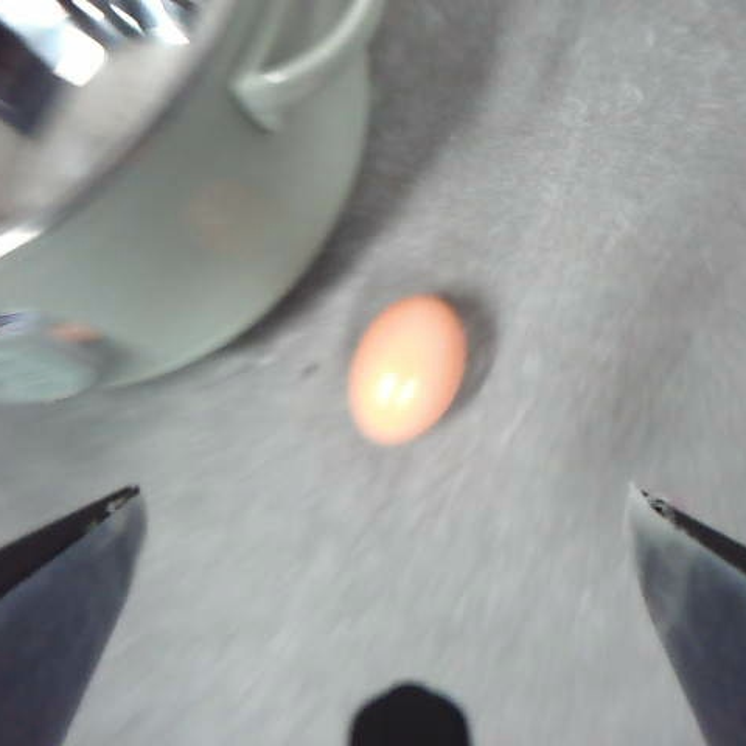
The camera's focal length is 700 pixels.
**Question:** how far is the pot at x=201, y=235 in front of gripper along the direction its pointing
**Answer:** Around 4.5 inches to go.

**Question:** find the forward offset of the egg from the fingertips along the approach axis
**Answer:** The egg: 5.1 inches.

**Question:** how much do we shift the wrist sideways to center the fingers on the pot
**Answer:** About 2.6 inches left, I think.

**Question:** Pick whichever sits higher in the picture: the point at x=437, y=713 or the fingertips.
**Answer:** The fingertips are higher in the picture.

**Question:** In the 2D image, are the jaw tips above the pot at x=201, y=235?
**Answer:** No.

